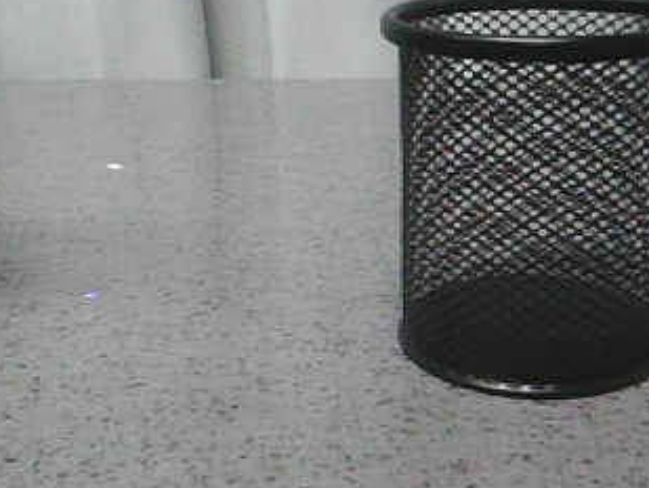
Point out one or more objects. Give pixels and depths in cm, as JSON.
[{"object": "black mesh pen bucket", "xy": [542, 207], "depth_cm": 26.0}]
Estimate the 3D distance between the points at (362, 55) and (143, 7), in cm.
14.1
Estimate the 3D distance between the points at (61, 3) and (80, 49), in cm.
3.2
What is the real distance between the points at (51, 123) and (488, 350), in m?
0.539
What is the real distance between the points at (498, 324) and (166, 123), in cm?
46.5
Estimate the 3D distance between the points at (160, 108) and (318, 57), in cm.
10.9
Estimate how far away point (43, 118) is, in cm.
72.0
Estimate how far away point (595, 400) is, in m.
0.278
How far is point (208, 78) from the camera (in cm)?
68.1
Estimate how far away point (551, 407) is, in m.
0.277
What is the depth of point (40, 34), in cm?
69.9
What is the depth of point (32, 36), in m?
0.700
